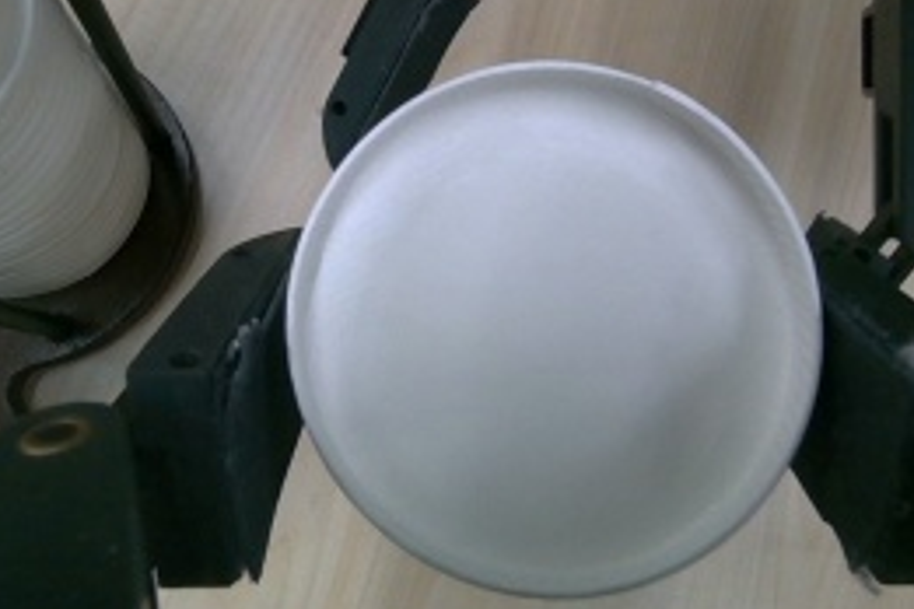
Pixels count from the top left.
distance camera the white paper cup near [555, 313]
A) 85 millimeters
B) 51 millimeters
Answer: A
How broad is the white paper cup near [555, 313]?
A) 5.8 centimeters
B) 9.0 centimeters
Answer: A
